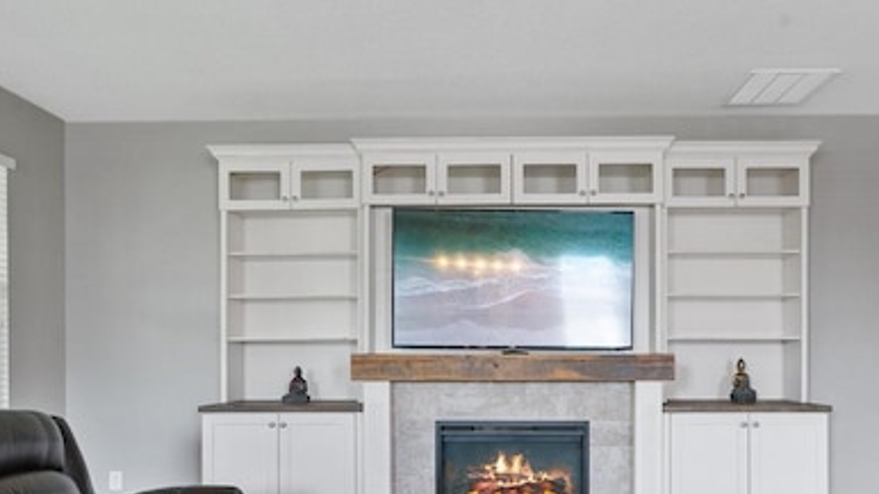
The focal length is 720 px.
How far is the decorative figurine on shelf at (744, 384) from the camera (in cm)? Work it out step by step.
Edges: (743, 357), (735, 403)
Physical size: about 28.3 cm
Size in the image = sqrt((743 - 735)^2 + (403 - 357)^2) = 47 px
Depth = focal length * physical size / size in the image = 720 * 28.3 / 47 = 433.5 cm
